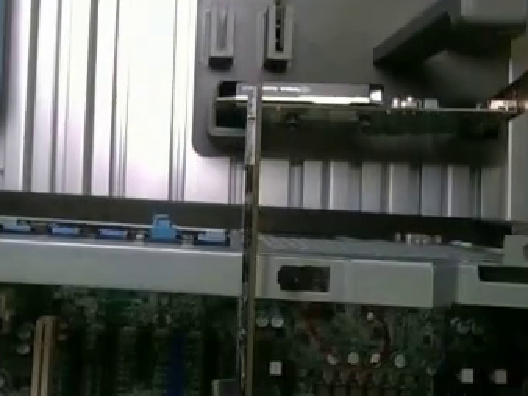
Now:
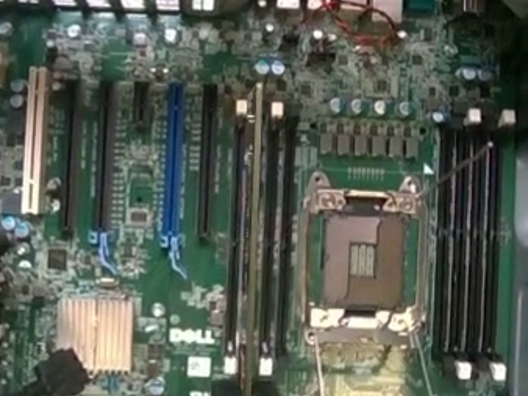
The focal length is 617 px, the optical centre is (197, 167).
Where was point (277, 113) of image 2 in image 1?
[275, 372]
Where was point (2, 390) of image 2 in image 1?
out of view
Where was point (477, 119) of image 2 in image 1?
[470, 380]
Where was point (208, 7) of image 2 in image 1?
hidden
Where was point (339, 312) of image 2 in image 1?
out of view
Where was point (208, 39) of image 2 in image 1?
hidden
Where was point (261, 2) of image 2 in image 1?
hidden
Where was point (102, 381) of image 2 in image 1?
out of view
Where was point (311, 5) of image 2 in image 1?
hidden
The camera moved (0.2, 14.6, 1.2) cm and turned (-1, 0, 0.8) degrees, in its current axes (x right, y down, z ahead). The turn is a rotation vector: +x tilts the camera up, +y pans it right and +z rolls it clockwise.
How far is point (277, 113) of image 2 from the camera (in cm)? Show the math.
Match in image 1: (275, 372)
Lens distortion: small
Corrected for the turn = (275, 372) rotated by (1, 0, -0.8) degrees = (277, 359)
Parallax in y = 359 - 113 = 246 px
Pixels from centre = 359 - 167 = 192 px
Depth = (focal length * move down - pixels from centre * move ahead) / parallax = (617 * 14.6 - 192 * 1.2) / 246 = (9008.2 - 230.4) / 246 = 8777.8 / 246 = 35.7 cm
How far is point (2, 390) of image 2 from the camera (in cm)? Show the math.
Match in image 1: out of view, so can't triangulate
Depth by eye ~ 36.7 cm
